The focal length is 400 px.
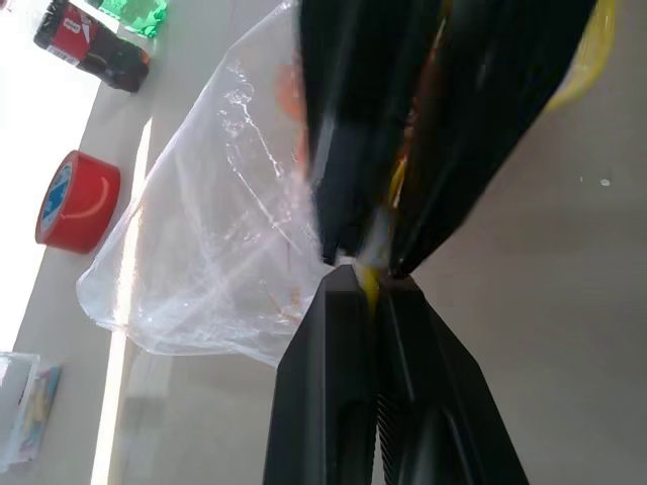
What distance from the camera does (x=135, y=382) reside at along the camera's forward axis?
292 mm

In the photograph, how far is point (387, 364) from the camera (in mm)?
66

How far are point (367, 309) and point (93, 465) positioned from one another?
0.330m

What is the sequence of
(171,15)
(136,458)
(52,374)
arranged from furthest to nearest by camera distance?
(171,15) > (52,374) > (136,458)

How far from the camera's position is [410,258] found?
7.4 centimetres

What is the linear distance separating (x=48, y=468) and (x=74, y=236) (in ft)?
0.746

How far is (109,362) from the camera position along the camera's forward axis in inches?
13.06

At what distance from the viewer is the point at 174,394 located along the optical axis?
25.1 cm

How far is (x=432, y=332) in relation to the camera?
2.64 inches

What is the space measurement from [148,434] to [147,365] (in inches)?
1.91

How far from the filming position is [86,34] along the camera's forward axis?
17.66 inches

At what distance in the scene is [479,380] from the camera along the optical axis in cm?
6.2

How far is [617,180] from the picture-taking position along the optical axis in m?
0.120

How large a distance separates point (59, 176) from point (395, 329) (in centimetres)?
52.3

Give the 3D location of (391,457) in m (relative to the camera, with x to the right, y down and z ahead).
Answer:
(0.011, 0.035, 0.066)

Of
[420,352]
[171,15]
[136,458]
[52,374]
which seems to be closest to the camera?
[420,352]

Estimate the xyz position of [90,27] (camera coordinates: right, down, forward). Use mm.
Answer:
(-267, -251, 451)

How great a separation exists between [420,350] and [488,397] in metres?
0.012

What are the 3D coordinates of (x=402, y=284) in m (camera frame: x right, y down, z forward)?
(0.015, 0.007, 0.078)

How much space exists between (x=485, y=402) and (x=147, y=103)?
1.676 feet

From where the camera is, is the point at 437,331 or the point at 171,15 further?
the point at 171,15

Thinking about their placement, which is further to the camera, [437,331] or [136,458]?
[136,458]

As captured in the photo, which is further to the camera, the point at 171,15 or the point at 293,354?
the point at 171,15
